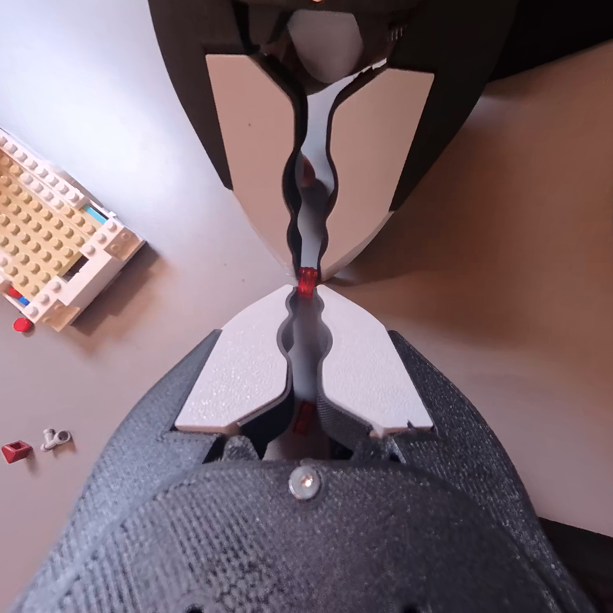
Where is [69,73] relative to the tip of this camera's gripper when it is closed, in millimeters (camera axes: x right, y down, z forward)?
(-159, -148, 29)

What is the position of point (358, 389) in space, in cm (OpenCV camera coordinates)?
(1.5, 2.4, 7.3)

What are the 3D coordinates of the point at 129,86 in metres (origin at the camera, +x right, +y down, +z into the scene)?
(-0.118, -0.146, 0.171)

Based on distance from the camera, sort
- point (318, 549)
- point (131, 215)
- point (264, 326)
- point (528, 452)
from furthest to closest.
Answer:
point (131, 215) > point (528, 452) > point (264, 326) > point (318, 549)

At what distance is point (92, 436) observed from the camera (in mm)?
137

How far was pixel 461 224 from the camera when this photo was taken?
0.499ft

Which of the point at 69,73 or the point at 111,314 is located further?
the point at 69,73

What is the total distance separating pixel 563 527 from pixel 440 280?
0.13 m

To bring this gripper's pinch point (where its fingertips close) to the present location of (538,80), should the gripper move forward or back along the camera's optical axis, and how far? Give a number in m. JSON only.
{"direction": "forward", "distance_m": 0.022}

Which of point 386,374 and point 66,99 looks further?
point 66,99

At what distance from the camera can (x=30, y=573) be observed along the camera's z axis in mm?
127

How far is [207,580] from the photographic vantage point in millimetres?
39

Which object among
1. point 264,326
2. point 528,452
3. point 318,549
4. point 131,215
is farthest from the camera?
point 131,215

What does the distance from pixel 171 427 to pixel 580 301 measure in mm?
205

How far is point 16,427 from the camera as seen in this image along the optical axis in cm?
13.8

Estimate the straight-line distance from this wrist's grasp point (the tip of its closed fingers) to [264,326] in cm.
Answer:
5.2

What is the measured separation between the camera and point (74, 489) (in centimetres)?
13.3

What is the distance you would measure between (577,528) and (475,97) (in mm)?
189

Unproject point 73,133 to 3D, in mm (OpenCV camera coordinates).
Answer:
(-150, -111, 166)

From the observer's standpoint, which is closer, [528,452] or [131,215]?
[528,452]

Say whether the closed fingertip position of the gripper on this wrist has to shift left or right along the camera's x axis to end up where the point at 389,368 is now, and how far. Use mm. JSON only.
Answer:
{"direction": "right", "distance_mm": 26}

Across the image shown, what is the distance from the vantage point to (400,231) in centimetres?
15.2

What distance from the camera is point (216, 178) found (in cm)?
16.0

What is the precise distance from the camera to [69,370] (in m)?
0.14

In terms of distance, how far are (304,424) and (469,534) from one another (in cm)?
9.6

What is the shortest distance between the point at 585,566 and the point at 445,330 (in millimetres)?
109

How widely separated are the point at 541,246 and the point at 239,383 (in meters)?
0.18
